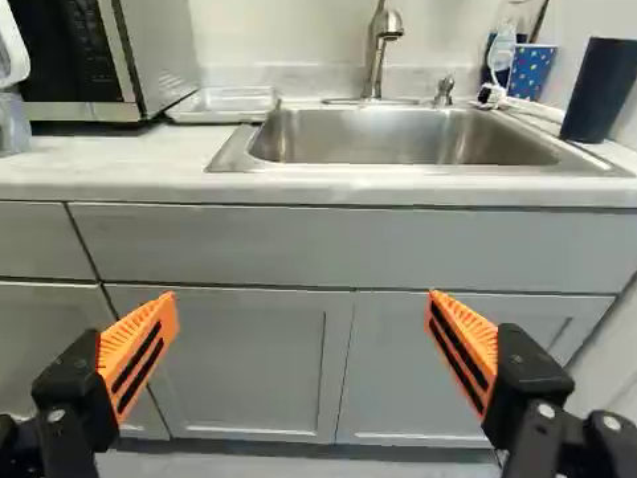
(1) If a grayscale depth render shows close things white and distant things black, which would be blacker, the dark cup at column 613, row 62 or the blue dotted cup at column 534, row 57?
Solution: The blue dotted cup
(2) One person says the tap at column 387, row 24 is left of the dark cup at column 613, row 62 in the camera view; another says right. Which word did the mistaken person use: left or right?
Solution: Right
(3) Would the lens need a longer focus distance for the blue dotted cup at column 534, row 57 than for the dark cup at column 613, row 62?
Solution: Yes
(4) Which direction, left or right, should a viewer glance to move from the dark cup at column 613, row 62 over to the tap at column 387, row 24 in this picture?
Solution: Left
